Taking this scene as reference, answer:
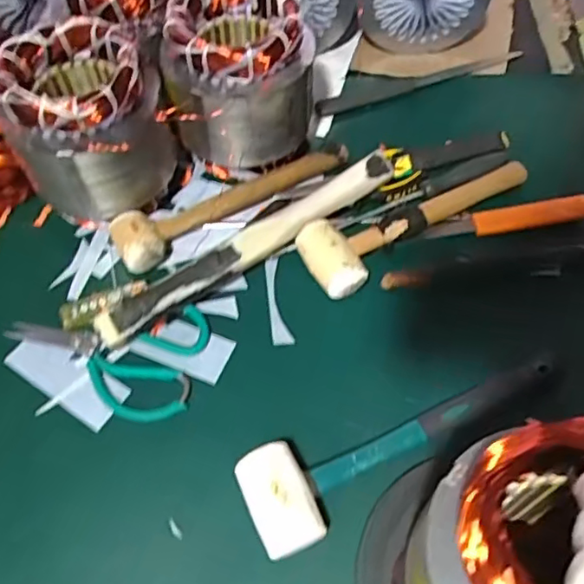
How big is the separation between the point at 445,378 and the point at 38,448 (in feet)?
1.181

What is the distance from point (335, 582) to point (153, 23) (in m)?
0.549

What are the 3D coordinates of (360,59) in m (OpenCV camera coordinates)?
(0.089, -0.305, 0.778)

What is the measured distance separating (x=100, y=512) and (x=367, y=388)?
248 millimetres

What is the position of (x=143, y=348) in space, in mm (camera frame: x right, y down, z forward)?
(-139, 53, 544)

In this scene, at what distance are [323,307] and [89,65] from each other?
0.325 m

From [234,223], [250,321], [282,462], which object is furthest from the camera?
[234,223]

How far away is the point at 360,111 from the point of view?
69.6 cm

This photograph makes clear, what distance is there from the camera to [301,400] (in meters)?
0.524

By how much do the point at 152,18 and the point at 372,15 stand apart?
298 millimetres

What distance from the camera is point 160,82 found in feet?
1.835

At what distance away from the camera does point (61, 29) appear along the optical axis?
21.33 inches

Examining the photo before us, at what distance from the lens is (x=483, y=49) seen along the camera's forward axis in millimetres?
759

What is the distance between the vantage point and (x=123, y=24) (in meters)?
0.591

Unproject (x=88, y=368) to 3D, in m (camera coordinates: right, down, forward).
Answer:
(-0.185, 0.070, 0.531)

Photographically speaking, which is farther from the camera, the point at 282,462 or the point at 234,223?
the point at 234,223

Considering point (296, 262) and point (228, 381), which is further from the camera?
point (296, 262)

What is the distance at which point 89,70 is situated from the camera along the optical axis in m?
0.571

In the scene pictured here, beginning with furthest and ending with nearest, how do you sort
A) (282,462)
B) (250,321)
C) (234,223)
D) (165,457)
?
(234,223)
(250,321)
(165,457)
(282,462)

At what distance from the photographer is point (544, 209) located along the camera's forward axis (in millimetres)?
599

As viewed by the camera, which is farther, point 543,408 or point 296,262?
point 296,262

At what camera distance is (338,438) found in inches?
19.90

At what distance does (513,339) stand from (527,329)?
0.016 m
